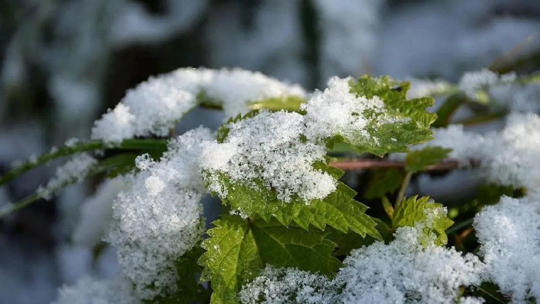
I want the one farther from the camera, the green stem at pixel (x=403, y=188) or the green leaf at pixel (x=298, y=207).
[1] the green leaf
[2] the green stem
2
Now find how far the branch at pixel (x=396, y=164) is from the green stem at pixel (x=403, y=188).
0.9 cm.
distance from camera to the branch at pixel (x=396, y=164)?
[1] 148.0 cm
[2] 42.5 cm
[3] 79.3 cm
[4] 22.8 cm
4
